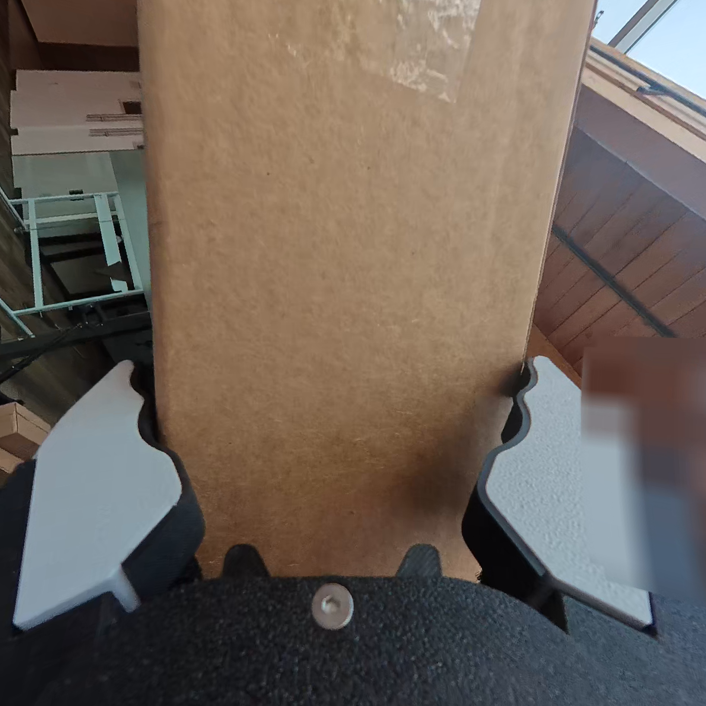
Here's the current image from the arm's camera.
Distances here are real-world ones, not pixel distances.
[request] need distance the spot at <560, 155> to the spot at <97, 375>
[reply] 5013mm
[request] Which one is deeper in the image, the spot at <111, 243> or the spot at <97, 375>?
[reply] the spot at <97, 375>
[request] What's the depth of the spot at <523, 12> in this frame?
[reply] 95mm
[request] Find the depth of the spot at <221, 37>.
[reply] 76mm
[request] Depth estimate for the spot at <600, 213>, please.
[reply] 2162mm
